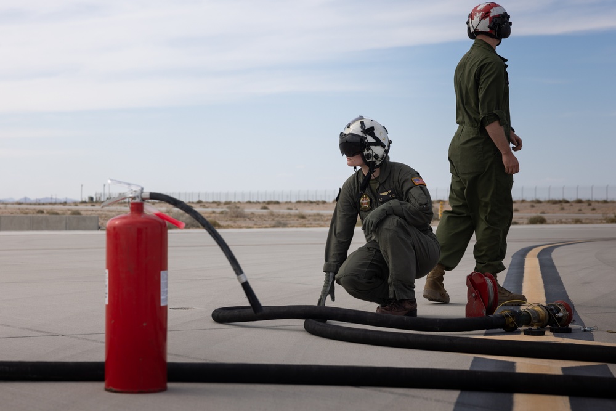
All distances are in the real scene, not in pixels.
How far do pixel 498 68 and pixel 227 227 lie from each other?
2398 centimetres

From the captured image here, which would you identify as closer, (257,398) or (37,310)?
(257,398)

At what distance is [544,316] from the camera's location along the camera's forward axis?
4.36m

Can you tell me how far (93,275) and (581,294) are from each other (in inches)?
225

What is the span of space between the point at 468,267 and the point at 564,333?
5906 millimetres

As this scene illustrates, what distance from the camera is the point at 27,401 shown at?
2746mm

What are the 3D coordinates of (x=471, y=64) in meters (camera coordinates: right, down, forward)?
(1.42, -1.22, 5.70)

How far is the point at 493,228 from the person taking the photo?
5.50 metres

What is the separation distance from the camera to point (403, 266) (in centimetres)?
466

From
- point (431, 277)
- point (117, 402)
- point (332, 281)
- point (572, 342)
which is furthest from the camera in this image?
point (431, 277)

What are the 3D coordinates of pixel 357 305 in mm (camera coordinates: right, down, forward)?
(440, 890, 5828)

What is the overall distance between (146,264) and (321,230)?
2222cm

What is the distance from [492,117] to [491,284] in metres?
1.44

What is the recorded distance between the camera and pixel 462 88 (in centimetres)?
577

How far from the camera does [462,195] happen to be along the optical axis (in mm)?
5648

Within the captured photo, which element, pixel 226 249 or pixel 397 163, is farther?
pixel 397 163

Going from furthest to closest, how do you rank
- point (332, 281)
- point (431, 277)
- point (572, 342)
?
point (431, 277) → point (332, 281) → point (572, 342)

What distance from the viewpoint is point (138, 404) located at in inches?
106

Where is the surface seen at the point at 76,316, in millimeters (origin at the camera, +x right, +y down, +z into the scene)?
(-1774, 850, 5043)

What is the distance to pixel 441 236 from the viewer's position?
572 cm

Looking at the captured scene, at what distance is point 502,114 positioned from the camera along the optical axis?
5.46m

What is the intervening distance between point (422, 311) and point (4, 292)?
4.13 metres
